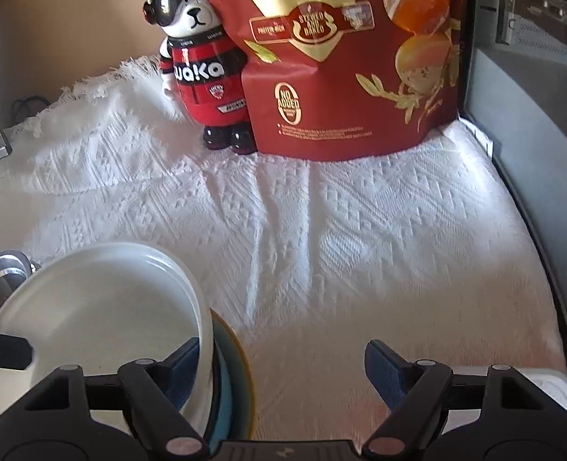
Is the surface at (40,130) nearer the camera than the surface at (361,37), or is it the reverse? The surface at (361,37).
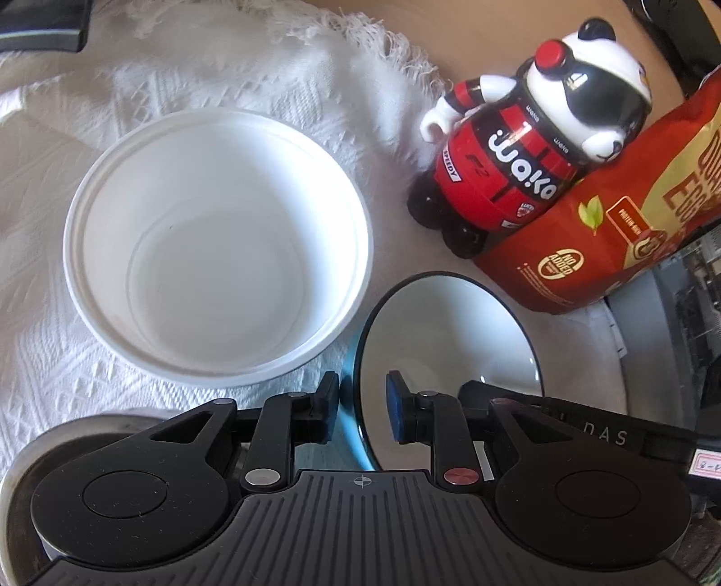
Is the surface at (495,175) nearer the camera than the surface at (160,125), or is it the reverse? The surface at (160,125).
